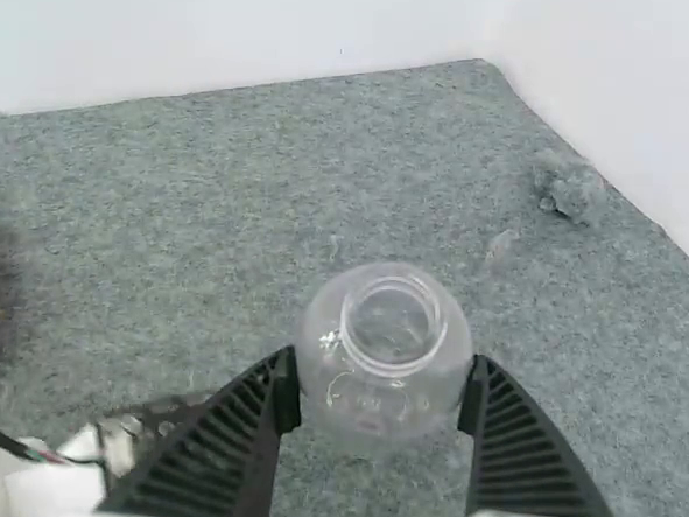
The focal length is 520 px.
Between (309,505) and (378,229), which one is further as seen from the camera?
(378,229)

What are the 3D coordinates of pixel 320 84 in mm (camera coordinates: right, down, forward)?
(-27, -191, 582)

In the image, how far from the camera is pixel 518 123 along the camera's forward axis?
0.579 m

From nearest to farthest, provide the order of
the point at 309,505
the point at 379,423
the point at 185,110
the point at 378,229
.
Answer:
the point at 379,423 → the point at 309,505 → the point at 378,229 → the point at 185,110

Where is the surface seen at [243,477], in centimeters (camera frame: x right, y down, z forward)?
(-1.8, 3.8, 9.2)

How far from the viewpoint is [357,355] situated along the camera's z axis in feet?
0.384

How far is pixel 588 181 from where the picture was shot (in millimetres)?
444

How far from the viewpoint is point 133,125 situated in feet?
1.625

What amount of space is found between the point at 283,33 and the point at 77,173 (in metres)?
0.239

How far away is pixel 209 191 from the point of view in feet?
1.469

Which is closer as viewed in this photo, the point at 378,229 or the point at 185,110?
the point at 378,229

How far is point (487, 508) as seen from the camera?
8.4 cm

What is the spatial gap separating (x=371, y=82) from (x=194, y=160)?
0.769 feet

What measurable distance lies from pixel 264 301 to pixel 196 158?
17.0cm

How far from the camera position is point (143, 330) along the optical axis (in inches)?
13.87

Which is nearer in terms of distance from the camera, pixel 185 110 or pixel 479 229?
pixel 479 229

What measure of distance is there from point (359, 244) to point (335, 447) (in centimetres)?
16.9

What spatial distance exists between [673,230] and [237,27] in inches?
17.82

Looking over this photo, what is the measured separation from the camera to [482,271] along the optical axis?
423mm

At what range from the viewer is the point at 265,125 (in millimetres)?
519

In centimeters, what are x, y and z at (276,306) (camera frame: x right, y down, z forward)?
(-4.8, 3.4, 37.7)

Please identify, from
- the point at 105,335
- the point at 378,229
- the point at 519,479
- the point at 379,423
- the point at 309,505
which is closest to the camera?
the point at 519,479

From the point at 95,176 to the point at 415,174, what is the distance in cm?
27.8
